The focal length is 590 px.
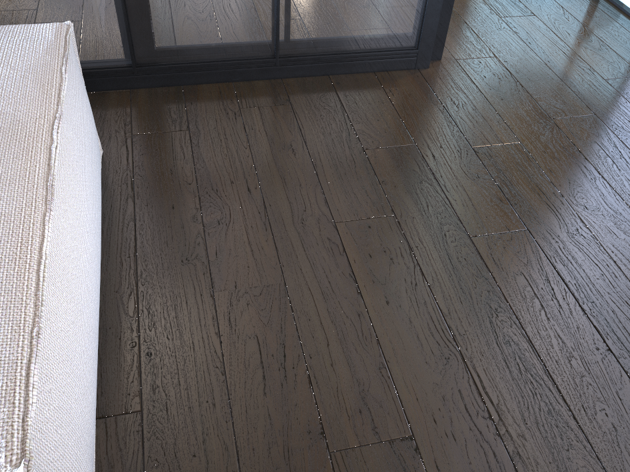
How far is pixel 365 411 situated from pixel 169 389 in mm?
353

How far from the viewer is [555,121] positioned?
1.75 meters

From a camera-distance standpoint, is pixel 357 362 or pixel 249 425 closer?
pixel 249 425

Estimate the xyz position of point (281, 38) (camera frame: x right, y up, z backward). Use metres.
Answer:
(-0.10, 0.58, -1.75)

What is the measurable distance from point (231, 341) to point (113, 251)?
0.35 meters

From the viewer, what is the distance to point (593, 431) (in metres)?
1.04

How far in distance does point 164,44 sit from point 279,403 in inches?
43.9

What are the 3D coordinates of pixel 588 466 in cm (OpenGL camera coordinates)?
(46, -39, -99)

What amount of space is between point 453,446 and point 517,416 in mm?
141

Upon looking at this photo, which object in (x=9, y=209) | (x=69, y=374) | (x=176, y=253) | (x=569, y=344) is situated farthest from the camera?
(x=176, y=253)

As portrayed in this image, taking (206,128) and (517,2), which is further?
(517,2)

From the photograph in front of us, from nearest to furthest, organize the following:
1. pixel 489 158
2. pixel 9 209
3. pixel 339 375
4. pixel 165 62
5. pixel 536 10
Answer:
pixel 9 209 < pixel 339 375 < pixel 489 158 < pixel 165 62 < pixel 536 10

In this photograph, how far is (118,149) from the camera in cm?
154

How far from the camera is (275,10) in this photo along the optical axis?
5.52 feet

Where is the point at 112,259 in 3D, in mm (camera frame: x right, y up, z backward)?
(-433, -51, -1266)

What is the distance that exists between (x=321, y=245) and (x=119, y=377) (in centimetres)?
51

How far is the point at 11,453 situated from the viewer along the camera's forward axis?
0.61 metres

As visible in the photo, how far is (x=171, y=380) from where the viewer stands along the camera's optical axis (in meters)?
1.07

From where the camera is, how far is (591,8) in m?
2.34

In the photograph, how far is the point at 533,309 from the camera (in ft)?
4.04

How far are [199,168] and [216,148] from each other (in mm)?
92

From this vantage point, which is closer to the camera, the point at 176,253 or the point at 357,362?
the point at 357,362

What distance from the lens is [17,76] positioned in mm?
1083
